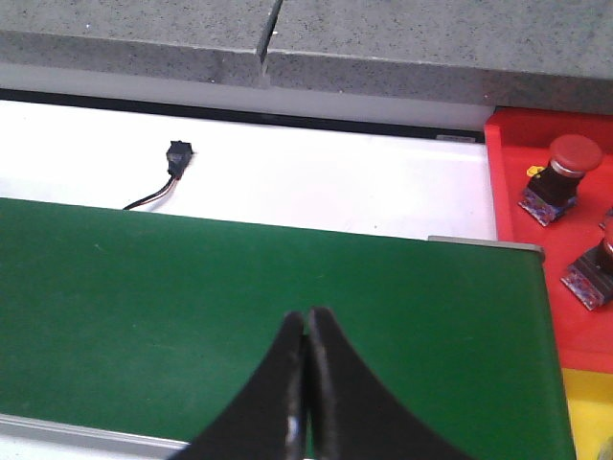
**Along the gripper's pointing direction, how far is the fingertip plane from the red button at pixel (x=576, y=152)? Use a full sentence.**
Counting only the direction the gripper points, the red button at pixel (x=576, y=152) is ahead of the jaw tips by 10.3 inches.

**How far must the jaws travel forward to reach the level of the red tray at pixel (x=520, y=134)? Use a full sentence.**
In the gripper's forward direction, the gap from the tips to the red tray at pixel (x=520, y=134) measures 14.2 inches.

**how far sideways is the red tray at pixel (x=520, y=134) from the tool tip
Use a full sentence.**
The TCP must translate sideways to align with the red tray at pixel (x=520, y=134), by 8.0 inches to the right.

**How much lateral travel brings the tool tip in line with the red button at pixel (x=576, y=152)? Use a full sentence.**
The arm's lateral step to align the jaws with the red button at pixel (x=576, y=152) is 8.0 inches to the right.

